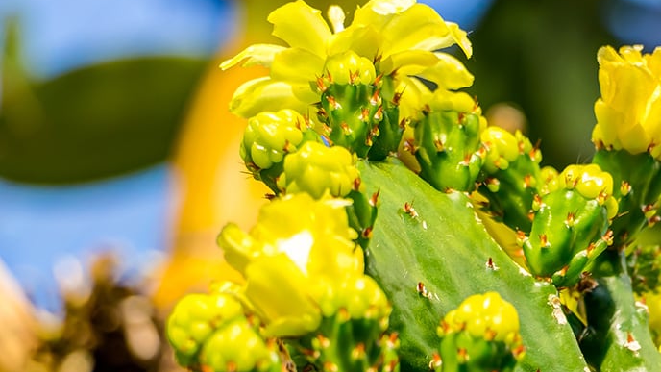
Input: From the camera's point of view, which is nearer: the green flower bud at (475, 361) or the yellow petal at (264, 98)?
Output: green flower bud
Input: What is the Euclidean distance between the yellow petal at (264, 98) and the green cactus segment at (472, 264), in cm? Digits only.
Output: 7.6
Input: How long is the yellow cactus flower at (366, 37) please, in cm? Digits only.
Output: 6.8
